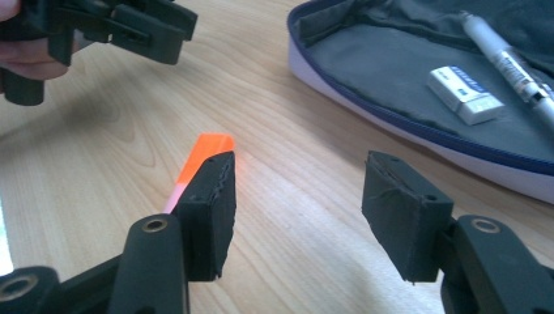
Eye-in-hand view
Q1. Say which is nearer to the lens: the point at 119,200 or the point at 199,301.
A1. The point at 199,301.

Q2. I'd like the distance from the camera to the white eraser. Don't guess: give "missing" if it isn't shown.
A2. 167 millimetres.

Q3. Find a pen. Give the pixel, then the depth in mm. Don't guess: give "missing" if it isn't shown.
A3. 516,62, 166 millimetres

